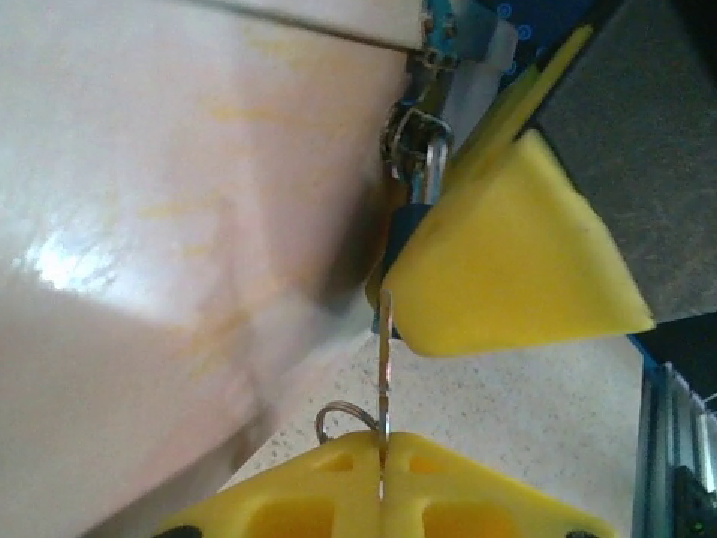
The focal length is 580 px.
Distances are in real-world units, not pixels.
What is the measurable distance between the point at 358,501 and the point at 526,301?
4.1 centimetres

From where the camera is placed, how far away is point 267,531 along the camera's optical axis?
73 mm

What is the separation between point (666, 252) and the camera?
0.090m

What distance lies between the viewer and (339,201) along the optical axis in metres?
0.098

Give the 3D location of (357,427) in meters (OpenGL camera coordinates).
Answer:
(-0.001, -0.075, -0.280)

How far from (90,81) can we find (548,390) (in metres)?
0.445

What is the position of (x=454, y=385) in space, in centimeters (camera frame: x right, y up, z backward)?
(5.9, -7.2, -35.9)

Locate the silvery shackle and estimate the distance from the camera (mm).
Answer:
[431,164], 106 mm

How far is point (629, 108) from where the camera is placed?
0.295 feet

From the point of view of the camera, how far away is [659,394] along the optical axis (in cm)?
63.5

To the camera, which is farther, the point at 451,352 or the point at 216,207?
the point at 451,352

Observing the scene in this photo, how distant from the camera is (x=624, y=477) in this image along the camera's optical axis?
442 mm

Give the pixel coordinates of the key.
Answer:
[383,366]

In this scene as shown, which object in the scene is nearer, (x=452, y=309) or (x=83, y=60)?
(x=83, y=60)

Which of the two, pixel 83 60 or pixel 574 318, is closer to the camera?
pixel 83 60

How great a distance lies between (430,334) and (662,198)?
0.043 metres

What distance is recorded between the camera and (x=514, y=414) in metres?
0.388

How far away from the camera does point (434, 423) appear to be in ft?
1.062

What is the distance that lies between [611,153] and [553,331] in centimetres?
2.9
